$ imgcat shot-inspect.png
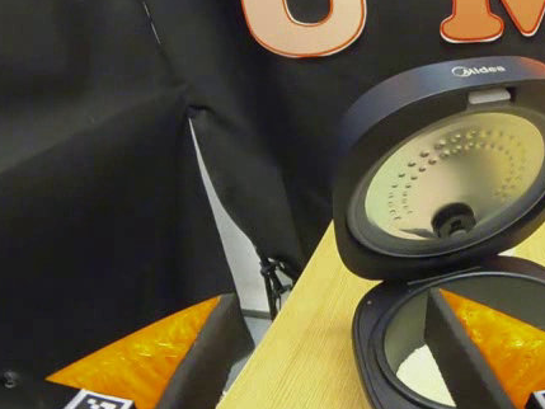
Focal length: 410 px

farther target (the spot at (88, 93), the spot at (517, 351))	The spot at (88, 93).
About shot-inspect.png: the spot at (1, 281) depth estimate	59.6 cm.
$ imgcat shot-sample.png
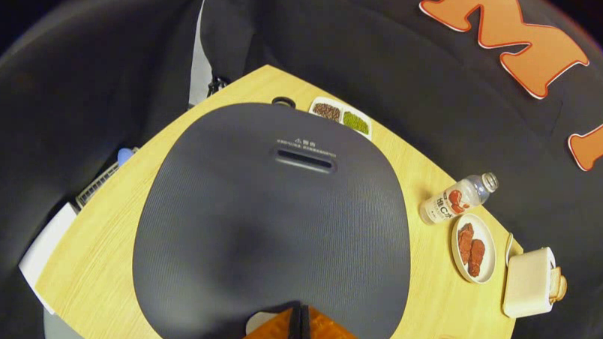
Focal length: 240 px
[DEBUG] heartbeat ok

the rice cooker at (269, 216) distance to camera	16.2 cm.
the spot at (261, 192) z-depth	17.1 cm.
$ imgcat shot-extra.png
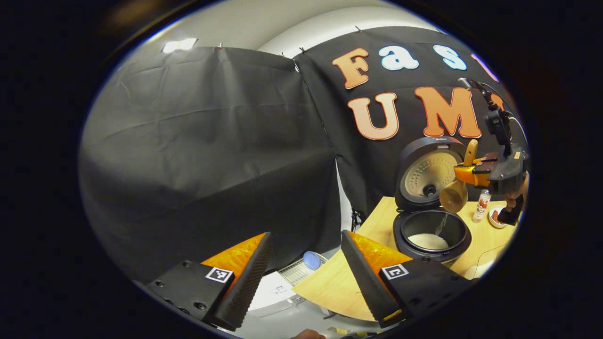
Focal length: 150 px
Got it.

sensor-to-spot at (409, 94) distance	55.2 cm.
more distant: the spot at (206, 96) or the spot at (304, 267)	The spot at (304, 267).
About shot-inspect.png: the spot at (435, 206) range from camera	34.7 cm.
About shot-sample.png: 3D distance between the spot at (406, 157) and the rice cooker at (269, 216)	51.6 cm.
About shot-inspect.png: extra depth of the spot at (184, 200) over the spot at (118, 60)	27.9 cm.
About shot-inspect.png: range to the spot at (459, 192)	33.3 cm.
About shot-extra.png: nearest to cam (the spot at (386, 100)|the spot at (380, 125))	The spot at (386, 100).
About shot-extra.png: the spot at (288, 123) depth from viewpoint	86.1 cm.
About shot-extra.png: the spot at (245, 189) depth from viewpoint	63.3 cm.
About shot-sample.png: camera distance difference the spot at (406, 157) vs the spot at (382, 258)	40.9 cm.
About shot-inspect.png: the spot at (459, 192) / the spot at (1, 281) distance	71.9 cm.
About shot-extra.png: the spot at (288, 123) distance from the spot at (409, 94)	74.2 cm.
